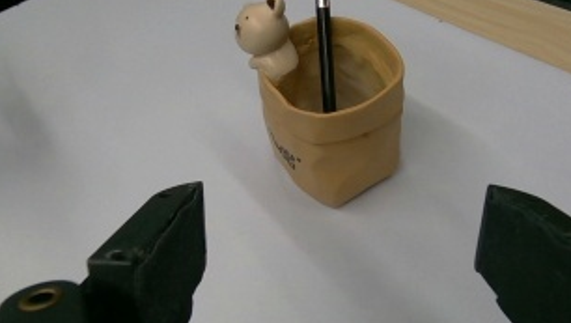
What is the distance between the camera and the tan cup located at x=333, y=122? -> 18.1 centimetres.
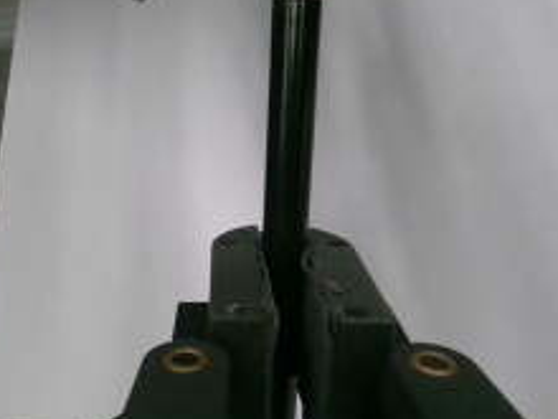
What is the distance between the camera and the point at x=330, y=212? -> 18.5 centimetres.
